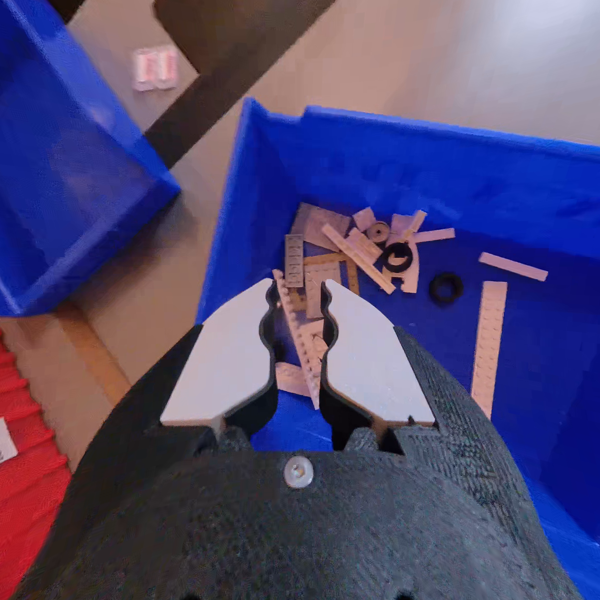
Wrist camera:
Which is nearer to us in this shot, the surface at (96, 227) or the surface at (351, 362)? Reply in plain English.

The surface at (351, 362), I think.

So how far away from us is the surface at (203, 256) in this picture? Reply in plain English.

10.2 inches.

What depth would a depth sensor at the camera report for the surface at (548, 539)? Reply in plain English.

About 6.3 inches.

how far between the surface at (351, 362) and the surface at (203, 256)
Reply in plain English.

roughly 8.8 inches

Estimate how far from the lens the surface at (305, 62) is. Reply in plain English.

Around 8.9 inches.

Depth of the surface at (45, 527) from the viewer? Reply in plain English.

That's 9.3 inches.

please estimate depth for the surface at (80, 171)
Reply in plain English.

Close to 11.0 inches.

